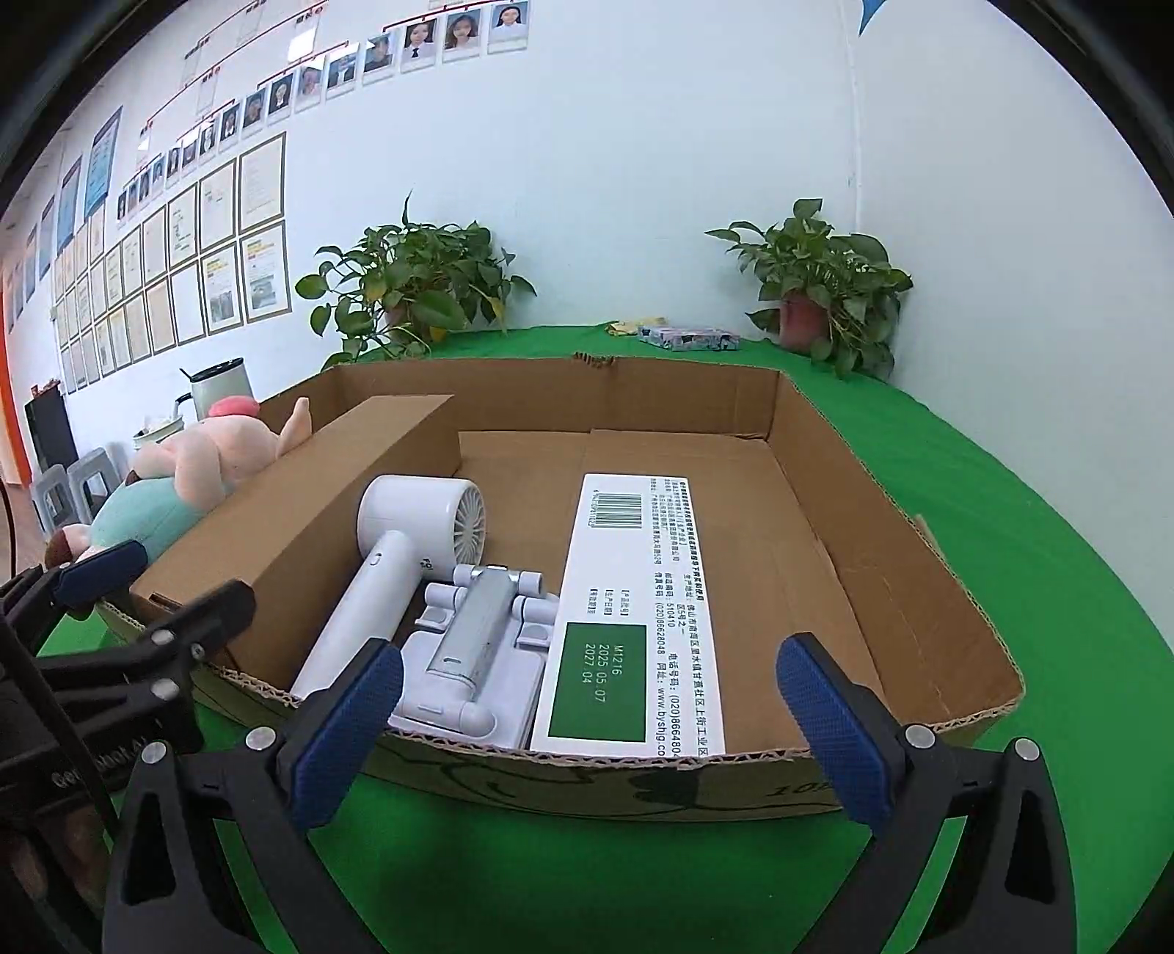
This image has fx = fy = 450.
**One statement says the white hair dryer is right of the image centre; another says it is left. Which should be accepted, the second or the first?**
the second

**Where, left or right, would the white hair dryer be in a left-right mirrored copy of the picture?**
right

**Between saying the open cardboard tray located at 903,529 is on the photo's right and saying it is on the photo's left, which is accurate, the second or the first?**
the first

